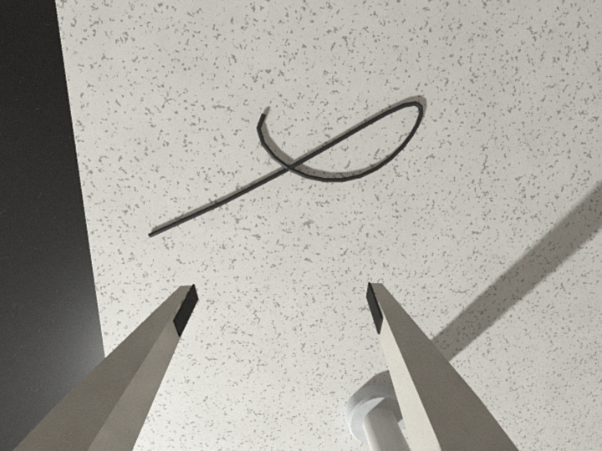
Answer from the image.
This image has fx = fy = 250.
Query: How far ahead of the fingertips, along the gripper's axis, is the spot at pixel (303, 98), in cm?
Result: 22.0 centimeters
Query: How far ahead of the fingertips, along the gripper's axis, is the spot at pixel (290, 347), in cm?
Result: 12.6 centimeters
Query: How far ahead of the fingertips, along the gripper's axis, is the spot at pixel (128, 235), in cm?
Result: 15.7 centimeters
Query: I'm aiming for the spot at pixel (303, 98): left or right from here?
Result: Right
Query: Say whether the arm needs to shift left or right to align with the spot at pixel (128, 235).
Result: Left
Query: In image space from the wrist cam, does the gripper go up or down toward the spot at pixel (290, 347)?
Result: Down
